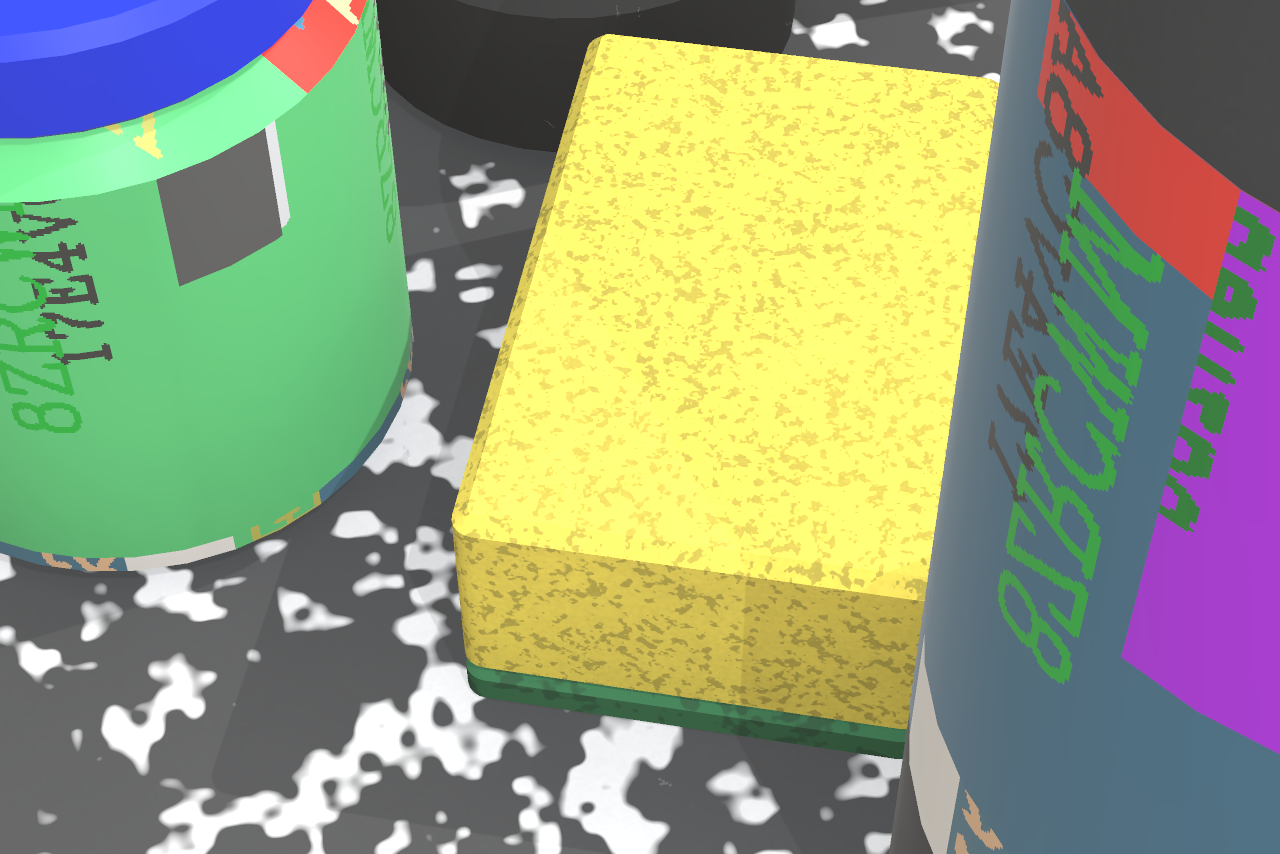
Question: which of pixel (234, 451) and pixel (114, 112) does the camera see from farther away
Answer: Pixel (234, 451).

Question: Give an estimate of the distance between pixel (234, 451) and the sponge at (727, 396).
Answer: Roughly 2.5 inches.

Question: Could you check if pixel (262, 380) is closer to the camera than 22 inches?
Answer: Yes.

Question: What is the depth value of pixel (690, 422)?
Answer: Roughly 11.9 inches.

Question: depth of the sponge at (727, 396)
Answer: Roughly 12.0 inches.

Question: depth of pixel (730, 502)
Answer: Roughly 11.6 inches.

Question: Let me know the depth of pixel (55, 542).
Answer: Roughly 12.7 inches.

